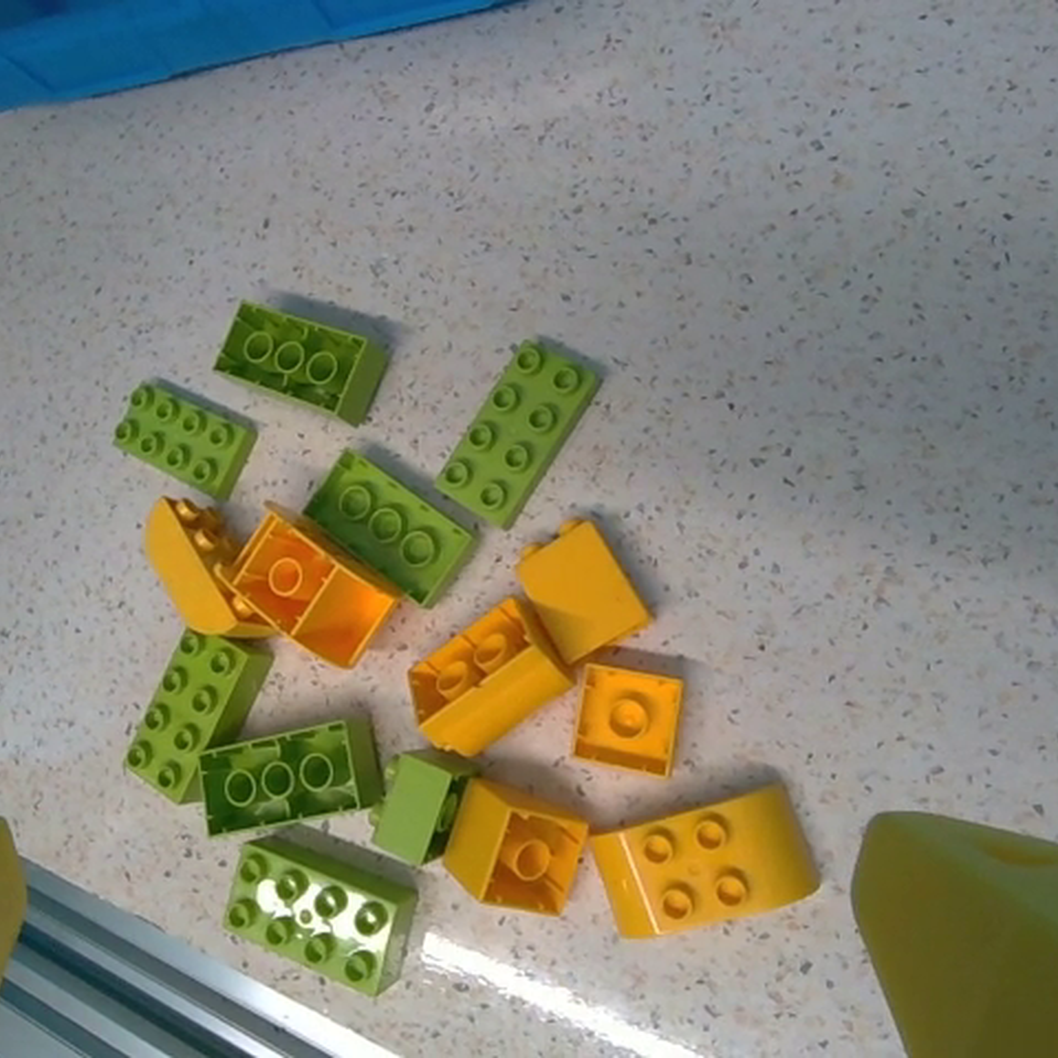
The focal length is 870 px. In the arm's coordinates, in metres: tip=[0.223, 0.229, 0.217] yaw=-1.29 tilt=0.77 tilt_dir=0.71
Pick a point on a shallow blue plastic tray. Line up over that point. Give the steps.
Shallow blue plastic tray: at (14, 54)
Going straight down, the gripper lands at: (667, 776)
Error right in the picture ≈ -0.257 m
Error up in the picture ≈ 0.317 m
Picture right, in the arm's axes = (cos(yaw), sin(yaw)) = (cos(-1.29), sin(-1.29)) = (0.277, -0.961)
Picture up, in the arm's axes = (-sin(yaw), cos(yaw)) = (0.961, 0.277)
Move = error right × picture right + error up × picture up = -0.257 × (0.277, -0.961) + 0.317 × (0.961, 0.277) = (0.233, 0.335) m
New position = tip + move = (0.223, 0.229) + (0.233, 0.335) = (0.456, 0.564) m
Length of the move = √(0.233² + 0.335²) = 0.408 m
Lined up before moving (within 0.02 m)? 0.408 ≥ 0.02, so no
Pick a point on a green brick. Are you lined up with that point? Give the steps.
Green brick: at (543, 391)
Going straight down, the gripper lands at: (667, 776)
Error right in the picture ≈ -0.032 m
Error up in the picture ≈ 0.133 m
Picture right, in the arm's axes = (cos(yaw), sin(yaw)) = (cos(-1.29), sin(-1.29)) = (0.277, -0.961)
Picture up, in the arm's axes = (-sin(yaw), cos(yaw)) = (0.961, 0.277)
Move = error right × picture right + error up × picture up = -0.032 × (0.277, -0.961) + 0.133 × (0.961, 0.277) = (0.119, 0.068) m
New position = tip + move = (0.223, 0.229) + (0.119, 0.068) = (0.342, 0.297) m
Length of the move = √(0.119² + 0.068²) = 0.137 m
Lined up (within 0.02 m)? 0.137 ≥ 0.02, so no
